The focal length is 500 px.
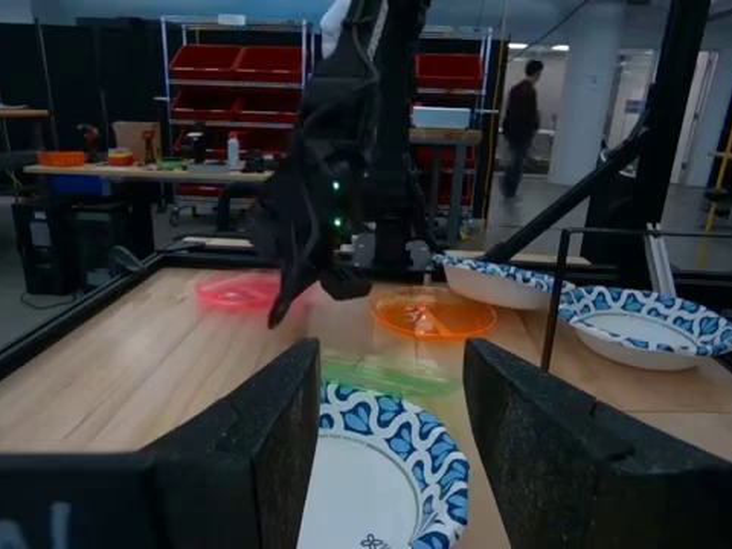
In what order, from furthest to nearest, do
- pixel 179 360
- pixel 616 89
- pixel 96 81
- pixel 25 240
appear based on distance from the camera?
pixel 616 89, pixel 96 81, pixel 25 240, pixel 179 360

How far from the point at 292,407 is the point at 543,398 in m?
0.039

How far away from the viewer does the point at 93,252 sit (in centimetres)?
282.8

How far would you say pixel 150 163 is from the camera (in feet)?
10.352

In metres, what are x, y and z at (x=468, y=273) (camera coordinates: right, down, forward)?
(0.122, -0.001, 0.591)

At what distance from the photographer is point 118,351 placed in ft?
1.662

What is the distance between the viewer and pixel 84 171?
284.1 cm

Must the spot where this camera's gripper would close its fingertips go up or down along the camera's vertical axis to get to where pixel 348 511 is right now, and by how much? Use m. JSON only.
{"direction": "down", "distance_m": 0.134}

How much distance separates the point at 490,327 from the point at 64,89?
161.83 inches

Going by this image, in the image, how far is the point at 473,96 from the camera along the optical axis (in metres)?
3.260

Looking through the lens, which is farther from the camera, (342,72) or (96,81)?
(96,81)

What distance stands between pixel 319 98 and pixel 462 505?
38.5cm

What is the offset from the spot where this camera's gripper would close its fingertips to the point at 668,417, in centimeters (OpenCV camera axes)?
(21.6, 8.5, 25.6)

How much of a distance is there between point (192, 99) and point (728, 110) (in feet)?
14.420

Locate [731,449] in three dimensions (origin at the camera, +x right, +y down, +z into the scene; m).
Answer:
(0.244, 0.117, 0.331)

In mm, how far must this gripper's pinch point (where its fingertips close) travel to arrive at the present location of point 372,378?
373

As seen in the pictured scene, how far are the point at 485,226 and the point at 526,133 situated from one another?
3.107 ft

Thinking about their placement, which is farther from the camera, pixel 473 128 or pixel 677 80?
pixel 473 128

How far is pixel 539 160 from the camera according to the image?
4.335m

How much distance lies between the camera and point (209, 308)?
2.057 feet

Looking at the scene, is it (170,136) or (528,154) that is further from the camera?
(528,154)

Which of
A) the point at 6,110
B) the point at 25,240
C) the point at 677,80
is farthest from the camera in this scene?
the point at 6,110

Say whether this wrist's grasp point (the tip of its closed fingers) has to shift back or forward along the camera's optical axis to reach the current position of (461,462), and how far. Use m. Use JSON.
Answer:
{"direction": "forward", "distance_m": 0.193}

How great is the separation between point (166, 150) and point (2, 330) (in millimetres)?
1651

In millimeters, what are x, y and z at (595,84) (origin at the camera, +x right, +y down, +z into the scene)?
(1890, -1564, 4096)

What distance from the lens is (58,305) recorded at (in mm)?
2702

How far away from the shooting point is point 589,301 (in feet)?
2.075
